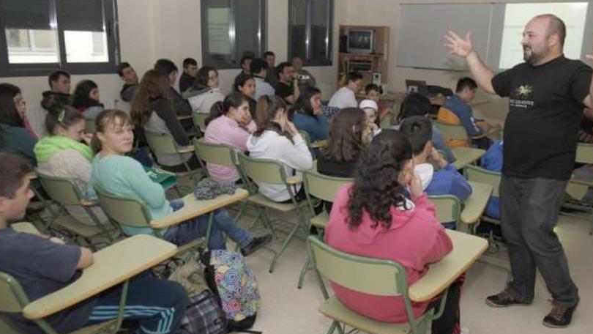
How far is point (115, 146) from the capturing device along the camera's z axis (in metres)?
2.49

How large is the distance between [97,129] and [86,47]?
12.4 ft

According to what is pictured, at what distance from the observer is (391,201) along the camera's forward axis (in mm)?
1660

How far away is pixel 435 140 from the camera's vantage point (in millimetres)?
3535

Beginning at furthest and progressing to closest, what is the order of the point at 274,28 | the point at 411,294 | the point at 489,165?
the point at 274,28, the point at 489,165, the point at 411,294

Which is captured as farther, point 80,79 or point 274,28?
point 274,28

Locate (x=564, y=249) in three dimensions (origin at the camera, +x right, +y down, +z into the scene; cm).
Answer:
(203, 62, 365)

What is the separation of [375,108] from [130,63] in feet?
10.8

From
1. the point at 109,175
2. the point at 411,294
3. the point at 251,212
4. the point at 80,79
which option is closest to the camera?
the point at 411,294

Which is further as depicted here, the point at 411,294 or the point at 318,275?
the point at 318,275

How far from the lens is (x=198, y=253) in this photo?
2998mm

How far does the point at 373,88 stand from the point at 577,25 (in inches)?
124

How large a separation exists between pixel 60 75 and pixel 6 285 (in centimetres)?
405

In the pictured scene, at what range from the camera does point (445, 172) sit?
258 centimetres

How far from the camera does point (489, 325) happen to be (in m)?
2.64

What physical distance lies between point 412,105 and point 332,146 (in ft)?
7.04

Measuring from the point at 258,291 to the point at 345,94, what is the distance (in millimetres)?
3373

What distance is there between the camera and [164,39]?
6.26m

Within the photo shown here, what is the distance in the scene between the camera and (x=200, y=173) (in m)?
4.52

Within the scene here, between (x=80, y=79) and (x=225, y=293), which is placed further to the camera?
(x=80, y=79)

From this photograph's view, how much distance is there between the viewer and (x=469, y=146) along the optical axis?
4524 mm

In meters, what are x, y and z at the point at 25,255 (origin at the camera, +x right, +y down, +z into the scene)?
(-0.90, 0.30, 1.64)

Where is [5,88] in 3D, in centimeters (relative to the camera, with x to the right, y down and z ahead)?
(-198, -54, 335)
